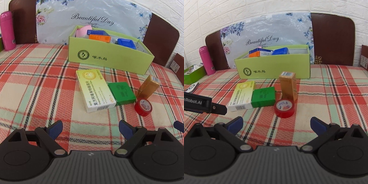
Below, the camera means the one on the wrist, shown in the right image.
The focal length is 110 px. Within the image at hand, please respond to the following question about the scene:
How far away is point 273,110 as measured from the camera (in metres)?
0.247

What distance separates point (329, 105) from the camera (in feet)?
0.767

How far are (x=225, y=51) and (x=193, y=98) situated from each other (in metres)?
0.522

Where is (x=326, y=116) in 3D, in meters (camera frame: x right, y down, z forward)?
(0.111, 0.055, 0.208)

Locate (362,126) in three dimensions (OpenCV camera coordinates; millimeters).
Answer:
(188, 74, 162)

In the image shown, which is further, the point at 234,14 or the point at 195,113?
the point at 234,14

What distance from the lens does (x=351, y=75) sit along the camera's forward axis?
1.050 feet

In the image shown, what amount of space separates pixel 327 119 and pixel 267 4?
0.516 metres

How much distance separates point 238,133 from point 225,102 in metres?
0.142

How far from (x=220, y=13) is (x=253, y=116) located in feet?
1.977

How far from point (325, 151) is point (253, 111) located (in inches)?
8.71

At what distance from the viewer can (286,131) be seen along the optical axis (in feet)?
0.641

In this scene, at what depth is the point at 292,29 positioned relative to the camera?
395mm

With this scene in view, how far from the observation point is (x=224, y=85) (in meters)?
0.394

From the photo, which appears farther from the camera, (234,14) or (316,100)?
(234,14)

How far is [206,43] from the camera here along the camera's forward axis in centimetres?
53.1

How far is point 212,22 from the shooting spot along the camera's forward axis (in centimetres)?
45.1

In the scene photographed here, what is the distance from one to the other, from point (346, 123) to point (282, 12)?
1.592 feet

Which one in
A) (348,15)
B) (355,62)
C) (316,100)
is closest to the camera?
(316,100)

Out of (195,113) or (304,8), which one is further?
(304,8)

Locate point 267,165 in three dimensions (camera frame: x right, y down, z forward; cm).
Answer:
(-0.4, 3.6, 4.2)

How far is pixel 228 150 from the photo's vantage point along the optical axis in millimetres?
50

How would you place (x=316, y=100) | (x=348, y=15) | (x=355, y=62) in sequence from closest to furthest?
(x=316, y=100)
(x=348, y=15)
(x=355, y=62)
